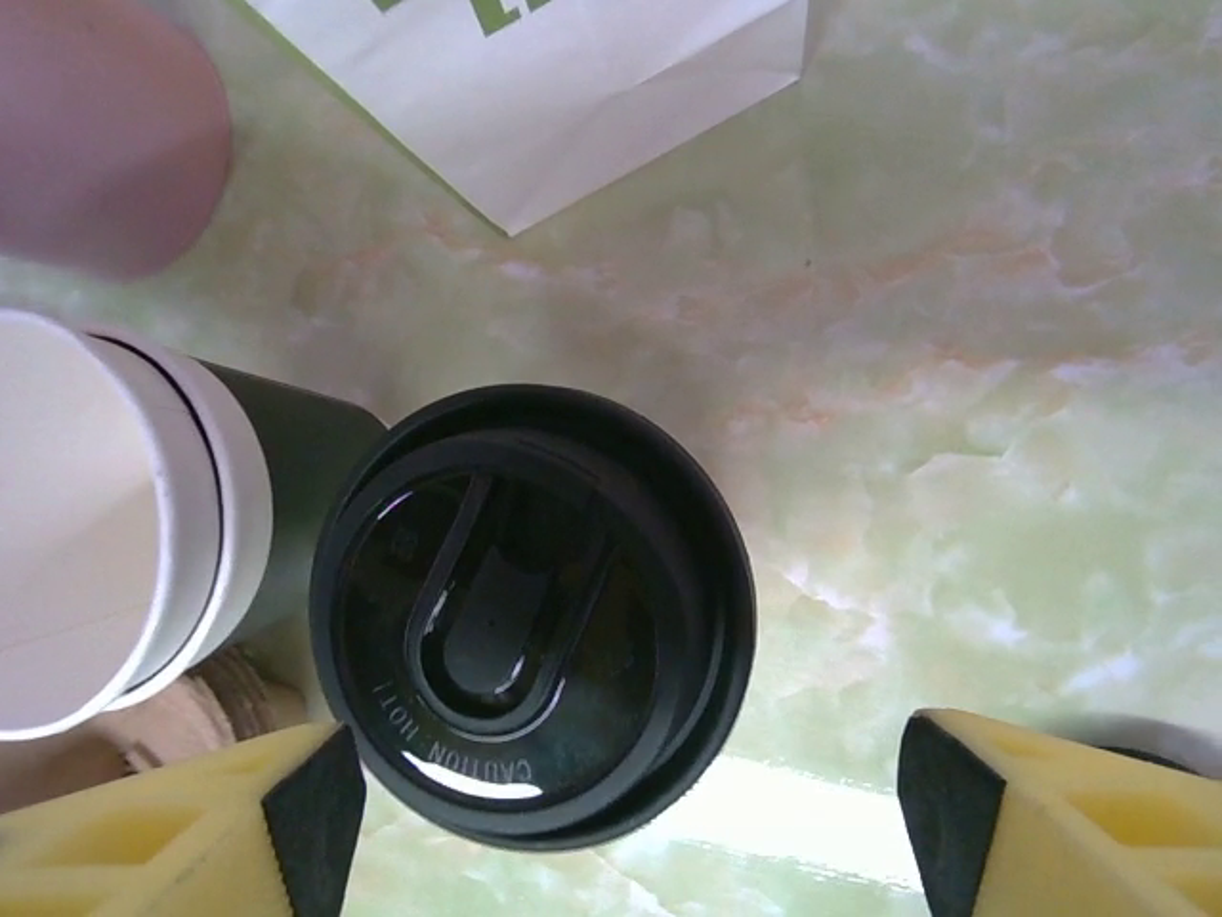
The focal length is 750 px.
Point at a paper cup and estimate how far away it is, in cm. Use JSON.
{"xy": [107, 476], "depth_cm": 21.3}
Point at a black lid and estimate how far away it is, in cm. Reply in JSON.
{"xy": [531, 602], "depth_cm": 12.7}
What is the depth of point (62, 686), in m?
0.167
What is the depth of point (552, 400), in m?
0.139
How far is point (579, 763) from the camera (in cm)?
12.6
